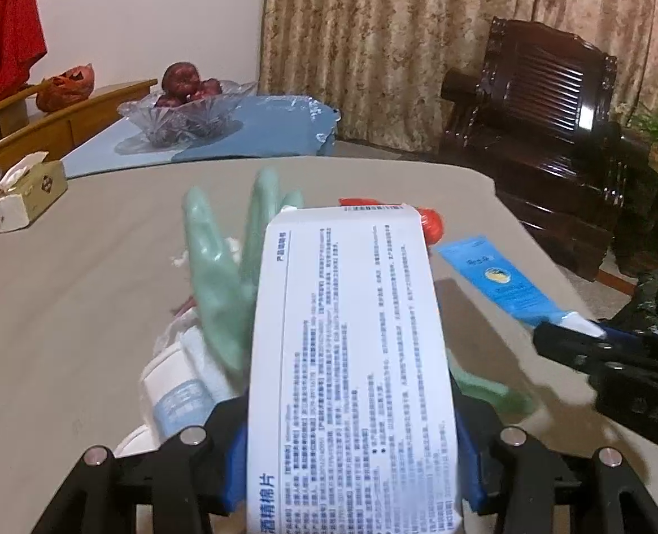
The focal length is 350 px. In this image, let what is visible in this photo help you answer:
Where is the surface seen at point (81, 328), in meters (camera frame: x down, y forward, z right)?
(0.045, 0.222, -0.199)

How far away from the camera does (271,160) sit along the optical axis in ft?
1.604

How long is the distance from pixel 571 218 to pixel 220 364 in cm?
133.9

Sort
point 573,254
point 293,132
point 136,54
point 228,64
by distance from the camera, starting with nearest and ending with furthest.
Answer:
point 293,132 < point 573,254 < point 136,54 < point 228,64

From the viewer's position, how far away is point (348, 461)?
0.076 m

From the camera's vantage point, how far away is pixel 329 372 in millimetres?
90

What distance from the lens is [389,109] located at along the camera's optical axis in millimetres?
2047

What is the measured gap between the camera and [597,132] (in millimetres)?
1173

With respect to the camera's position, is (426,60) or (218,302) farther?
(426,60)

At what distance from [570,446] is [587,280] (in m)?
1.311

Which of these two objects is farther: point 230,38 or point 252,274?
point 230,38

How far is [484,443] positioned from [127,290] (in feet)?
0.927

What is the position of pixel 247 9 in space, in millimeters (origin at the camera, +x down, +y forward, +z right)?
(-1776, 1860, -595)

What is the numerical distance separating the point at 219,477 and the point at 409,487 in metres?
0.045

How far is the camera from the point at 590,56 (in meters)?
1.136

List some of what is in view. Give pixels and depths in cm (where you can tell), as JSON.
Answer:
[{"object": "tissue box", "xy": [27, 193]}, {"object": "glass fruit bowl", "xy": [182, 108]}, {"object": "dark wooden chair", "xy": [549, 103], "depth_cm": 134.8}]

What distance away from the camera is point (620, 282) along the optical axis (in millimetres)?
1115

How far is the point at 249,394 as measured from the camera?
8.8cm
